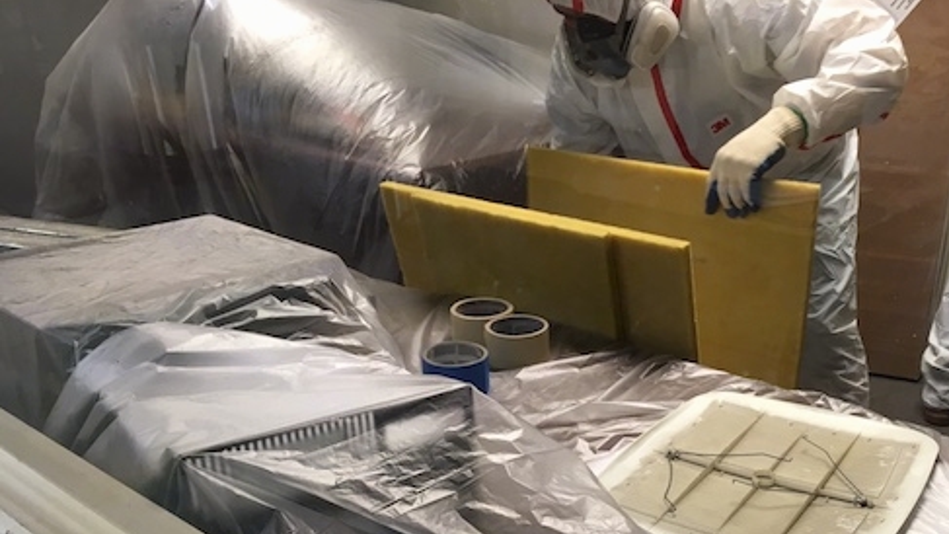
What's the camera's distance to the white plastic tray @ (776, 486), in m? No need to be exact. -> 2.1 meters
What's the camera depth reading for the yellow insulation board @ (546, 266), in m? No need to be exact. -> 2.6 meters
